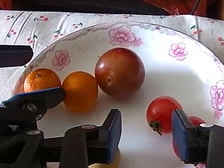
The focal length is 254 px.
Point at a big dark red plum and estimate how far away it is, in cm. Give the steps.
Location: (119, 73)
Opposite edges: (102, 55), (138, 90)
Size in the image = sqrt((138 - 102)^2 + (90 - 55)^2) = 50 px
Real size: about 4.1 cm
Depth = focal length * real size / size in the image = 254 * 4.1 / 50 = 20.8 cm
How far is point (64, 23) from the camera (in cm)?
28.7
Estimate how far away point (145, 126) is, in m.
0.195
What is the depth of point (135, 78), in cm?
19.8
